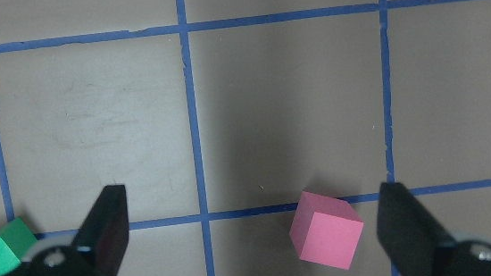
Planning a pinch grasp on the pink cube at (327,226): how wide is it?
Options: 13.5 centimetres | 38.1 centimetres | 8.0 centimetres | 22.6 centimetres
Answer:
8.0 centimetres
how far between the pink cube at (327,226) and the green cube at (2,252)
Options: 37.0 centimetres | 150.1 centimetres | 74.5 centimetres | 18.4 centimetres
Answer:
37.0 centimetres
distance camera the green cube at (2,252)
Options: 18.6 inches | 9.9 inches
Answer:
18.6 inches
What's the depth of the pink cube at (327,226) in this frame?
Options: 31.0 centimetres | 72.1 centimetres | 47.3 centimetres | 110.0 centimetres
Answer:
47.3 centimetres
